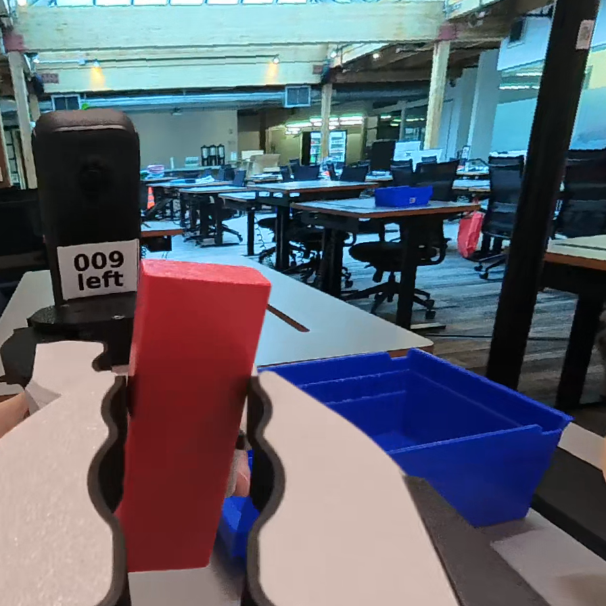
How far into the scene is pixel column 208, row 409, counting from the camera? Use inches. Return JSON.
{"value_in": 5.3}
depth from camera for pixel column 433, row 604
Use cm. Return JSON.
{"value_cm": 7.0}
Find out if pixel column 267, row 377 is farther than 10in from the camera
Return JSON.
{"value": false}
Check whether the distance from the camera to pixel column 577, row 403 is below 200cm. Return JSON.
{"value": false}
